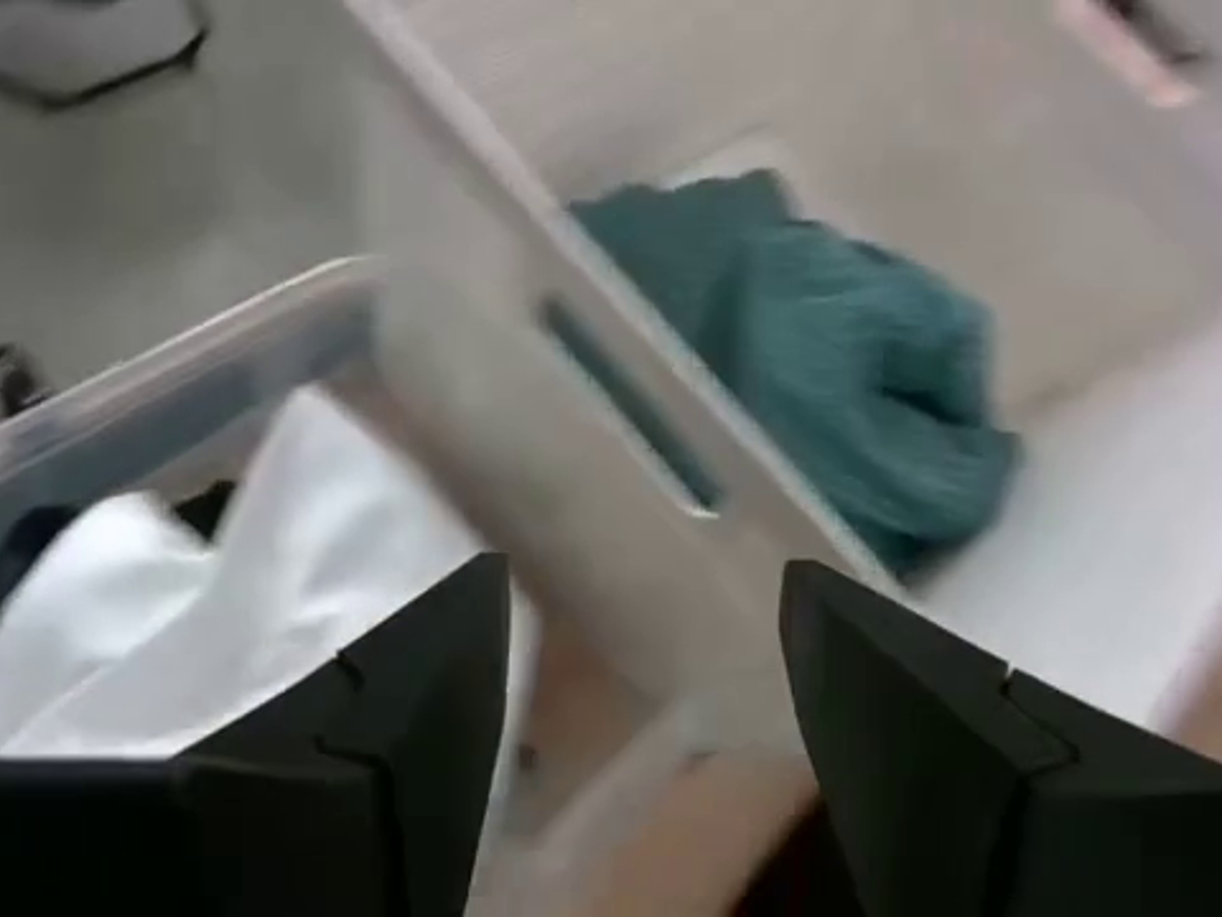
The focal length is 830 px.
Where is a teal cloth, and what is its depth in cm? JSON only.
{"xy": [833, 332], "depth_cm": 34.0}
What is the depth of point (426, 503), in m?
0.253
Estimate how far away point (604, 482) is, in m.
0.280
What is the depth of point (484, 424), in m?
0.334
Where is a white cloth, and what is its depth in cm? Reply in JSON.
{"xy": [159, 627], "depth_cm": 20.8}
